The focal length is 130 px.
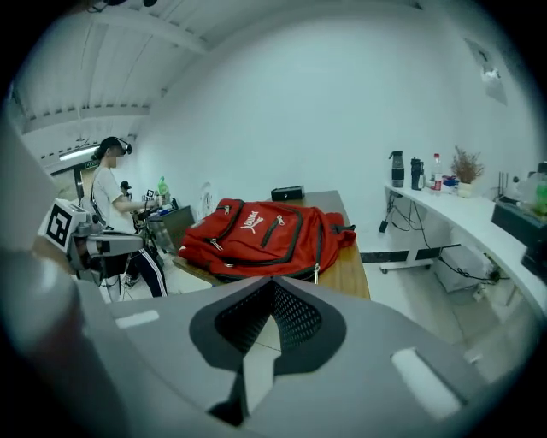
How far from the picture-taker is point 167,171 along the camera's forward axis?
1.744 meters

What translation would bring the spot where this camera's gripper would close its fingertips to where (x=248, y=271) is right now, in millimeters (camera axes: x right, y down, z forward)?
(-56, 81, 189)

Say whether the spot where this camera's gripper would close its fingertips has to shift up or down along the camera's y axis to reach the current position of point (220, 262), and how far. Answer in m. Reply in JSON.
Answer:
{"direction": "down", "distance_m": 0.071}

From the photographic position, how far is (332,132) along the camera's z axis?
2.731ft

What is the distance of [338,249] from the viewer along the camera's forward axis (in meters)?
0.322

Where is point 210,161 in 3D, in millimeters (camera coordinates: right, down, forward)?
(-732, -634, 1336)

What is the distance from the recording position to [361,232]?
1.015 m

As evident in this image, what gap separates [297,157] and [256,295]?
109.0cm

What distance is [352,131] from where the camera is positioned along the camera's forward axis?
2.539 ft

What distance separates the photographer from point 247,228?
34.6 cm

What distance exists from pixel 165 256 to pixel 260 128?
2.574 m

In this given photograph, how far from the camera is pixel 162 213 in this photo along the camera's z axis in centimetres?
165.4

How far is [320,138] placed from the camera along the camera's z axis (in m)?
0.880

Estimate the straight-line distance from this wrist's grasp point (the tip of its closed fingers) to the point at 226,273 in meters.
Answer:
0.238

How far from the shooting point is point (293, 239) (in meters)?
0.338

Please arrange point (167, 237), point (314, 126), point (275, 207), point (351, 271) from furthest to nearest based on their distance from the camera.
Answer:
1. point (167, 237)
2. point (314, 126)
3. point (275, 207)
4. point (351, 271)

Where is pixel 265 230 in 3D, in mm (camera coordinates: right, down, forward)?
(-24, 38, 341)

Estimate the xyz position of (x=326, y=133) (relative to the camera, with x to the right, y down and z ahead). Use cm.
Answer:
(39.6, -63.1, 85.4)

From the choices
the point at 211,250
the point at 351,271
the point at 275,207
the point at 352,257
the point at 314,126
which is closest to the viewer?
the point at 351,271

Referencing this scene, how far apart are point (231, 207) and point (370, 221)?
1.106m

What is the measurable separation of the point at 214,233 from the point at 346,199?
100.4cm

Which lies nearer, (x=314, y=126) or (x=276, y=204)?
(x=276, y=204)

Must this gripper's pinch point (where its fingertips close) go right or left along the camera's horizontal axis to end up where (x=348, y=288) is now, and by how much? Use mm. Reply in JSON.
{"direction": "right", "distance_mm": 148}

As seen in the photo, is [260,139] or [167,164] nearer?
[260,139]

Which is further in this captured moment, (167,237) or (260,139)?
(167,237)

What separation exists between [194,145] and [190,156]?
0.591ft

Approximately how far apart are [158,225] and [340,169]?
8.204 ft
